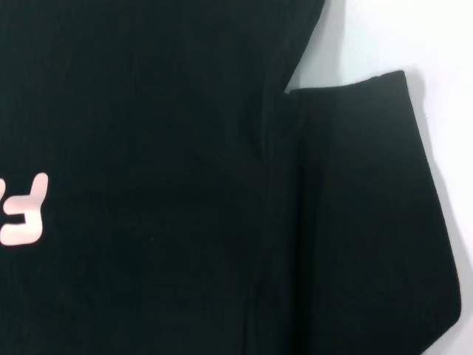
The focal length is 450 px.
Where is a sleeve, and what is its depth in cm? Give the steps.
Location: (380, 291)
Endpoints: (300, 217), (441, 211)
Apparent size = sqrt((441 - 300)**2 + (217 - 211)**2) = 141 px
Physical size ~ 6.4 cm
Distance = focal length * physical size / apparent size = 450 * 6.4 / 141 = 20.4 cm
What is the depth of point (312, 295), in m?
0.21
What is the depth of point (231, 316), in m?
0.22
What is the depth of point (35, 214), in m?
0.29
